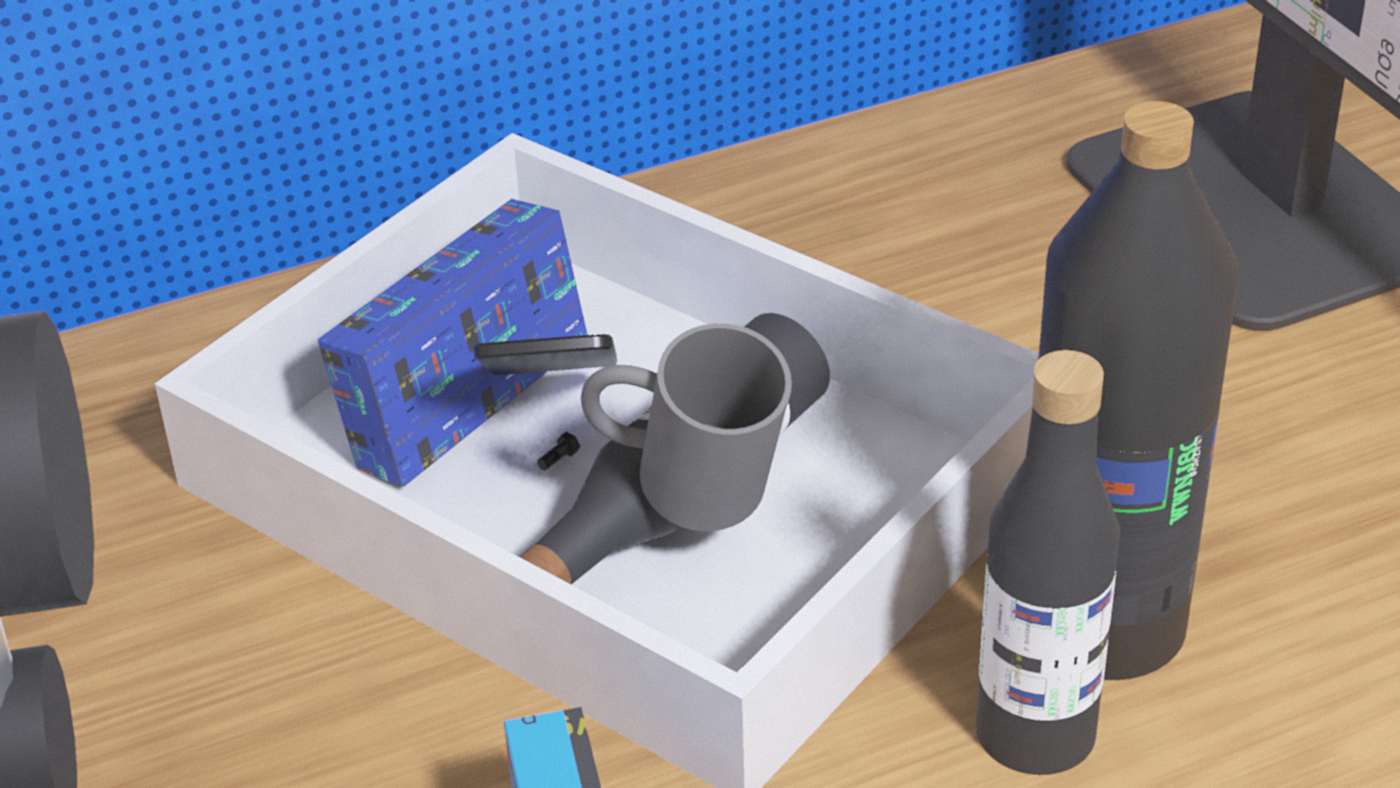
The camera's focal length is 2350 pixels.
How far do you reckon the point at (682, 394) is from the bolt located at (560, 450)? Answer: about 12.7 centimetres
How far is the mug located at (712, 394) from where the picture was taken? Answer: about 123.8 centimetres
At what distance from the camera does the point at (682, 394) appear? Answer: about 123.1 centimetres
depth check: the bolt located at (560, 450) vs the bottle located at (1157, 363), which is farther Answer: the bolt
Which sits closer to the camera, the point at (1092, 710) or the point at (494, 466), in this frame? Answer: the point at (1092, 710)
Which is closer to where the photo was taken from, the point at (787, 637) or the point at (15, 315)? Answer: the point at (15, 315)
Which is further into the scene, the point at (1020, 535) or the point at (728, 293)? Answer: the point at (728, 293)
